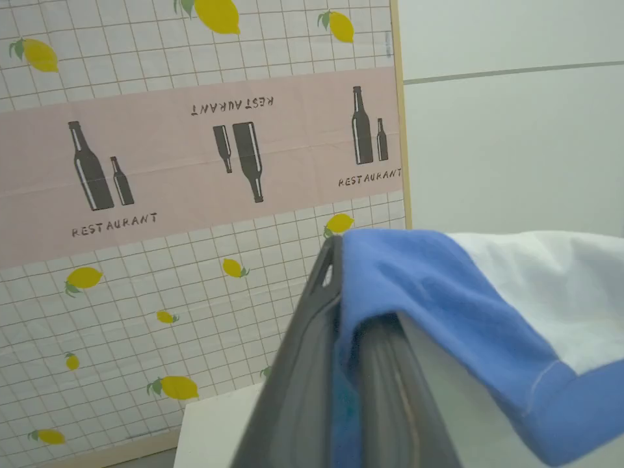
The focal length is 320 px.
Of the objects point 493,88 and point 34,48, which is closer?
point 34,48

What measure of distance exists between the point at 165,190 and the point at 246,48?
1.168 feet

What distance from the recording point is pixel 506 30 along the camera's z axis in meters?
0.964

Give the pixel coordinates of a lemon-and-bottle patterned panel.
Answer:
(145,163)

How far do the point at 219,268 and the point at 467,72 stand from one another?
3.152ft

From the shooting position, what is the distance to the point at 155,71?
0.648 metres

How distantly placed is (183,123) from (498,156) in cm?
102.1

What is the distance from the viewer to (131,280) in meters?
0.772

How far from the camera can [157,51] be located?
0.637m

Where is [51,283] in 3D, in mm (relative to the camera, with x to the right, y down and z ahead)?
(-583, 110, 735)

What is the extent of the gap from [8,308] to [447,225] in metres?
1.238

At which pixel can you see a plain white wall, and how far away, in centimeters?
(522, 129), 108.0 centimeters

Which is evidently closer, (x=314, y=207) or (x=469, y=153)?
(x=314, y=207)

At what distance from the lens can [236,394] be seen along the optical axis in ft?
3.007

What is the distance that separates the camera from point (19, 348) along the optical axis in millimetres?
765

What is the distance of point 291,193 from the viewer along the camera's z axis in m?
0.791

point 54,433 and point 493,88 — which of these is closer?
point 54,433

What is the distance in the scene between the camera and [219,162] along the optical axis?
2.405 feet

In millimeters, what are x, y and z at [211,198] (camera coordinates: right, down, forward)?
(-234, -83, 755)
